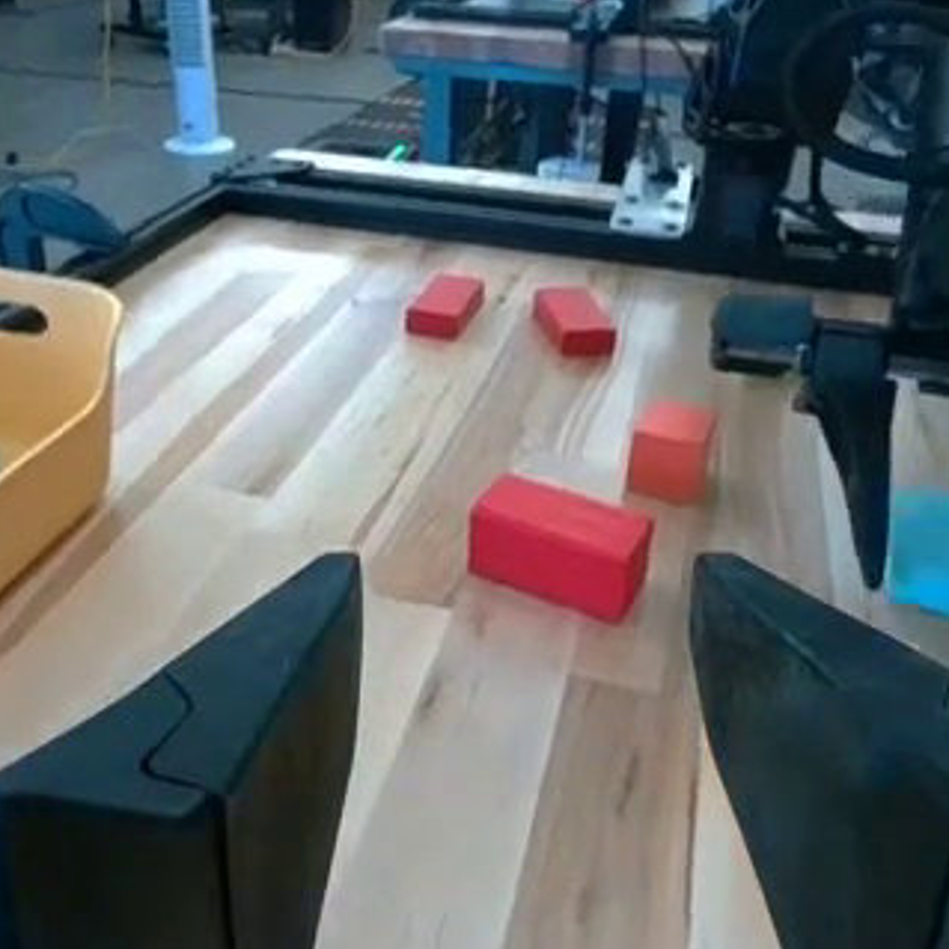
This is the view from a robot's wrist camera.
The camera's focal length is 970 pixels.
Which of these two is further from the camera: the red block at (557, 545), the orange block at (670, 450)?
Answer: The orange block
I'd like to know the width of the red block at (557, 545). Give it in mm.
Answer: 37 millimeters
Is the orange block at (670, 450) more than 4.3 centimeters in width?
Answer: No
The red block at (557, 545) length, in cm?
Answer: 6.2 centimeters
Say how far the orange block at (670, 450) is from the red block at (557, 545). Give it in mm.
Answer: 88 millimeters
